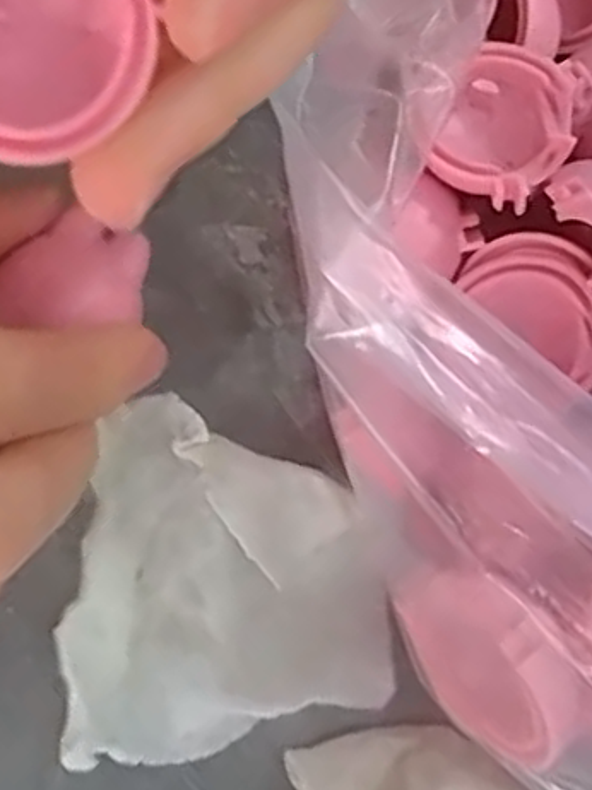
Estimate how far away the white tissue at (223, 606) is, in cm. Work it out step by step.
Opposite edges: (171, 393), (171, 764)
Real span ≈ 6.9 cm
Span in the image = 764 - 393 = 371 px
Focal length ≈ 970 px
Depth = focal length × real span / span in the image = 970 × 6.9 / 371 = 18.0 cm
